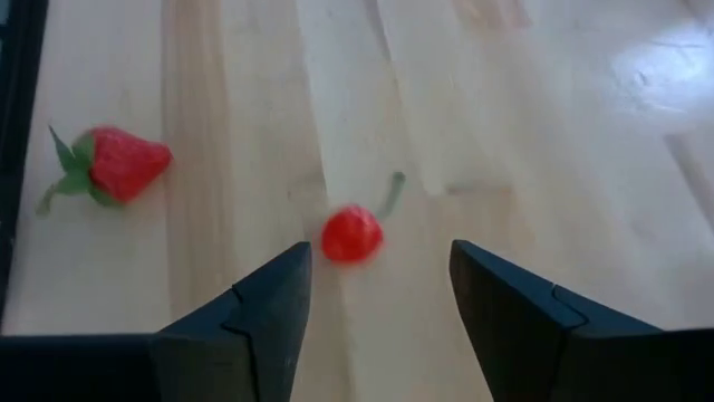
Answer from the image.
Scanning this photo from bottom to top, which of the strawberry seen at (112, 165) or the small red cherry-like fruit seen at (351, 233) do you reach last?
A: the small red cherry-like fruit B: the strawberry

B

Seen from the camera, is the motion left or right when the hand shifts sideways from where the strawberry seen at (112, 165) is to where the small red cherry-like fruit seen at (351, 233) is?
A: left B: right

B

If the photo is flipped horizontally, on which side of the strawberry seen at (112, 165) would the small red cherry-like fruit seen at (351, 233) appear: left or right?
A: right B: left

B

